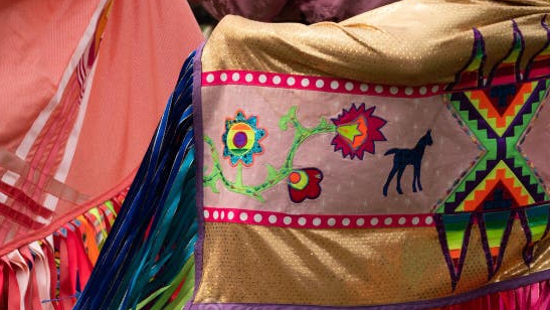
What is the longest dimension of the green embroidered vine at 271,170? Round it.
0.2 m
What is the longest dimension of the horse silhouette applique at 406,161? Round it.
0.1 m
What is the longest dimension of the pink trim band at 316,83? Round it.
0.3 m
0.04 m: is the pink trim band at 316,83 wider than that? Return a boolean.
false
